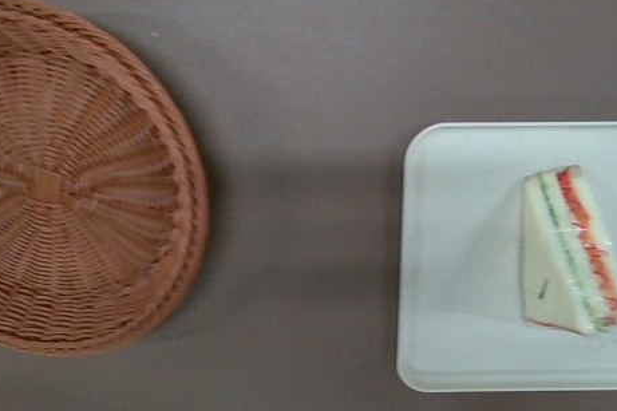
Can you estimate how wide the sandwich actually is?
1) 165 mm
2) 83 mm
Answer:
2
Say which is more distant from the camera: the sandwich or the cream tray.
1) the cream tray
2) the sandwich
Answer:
1
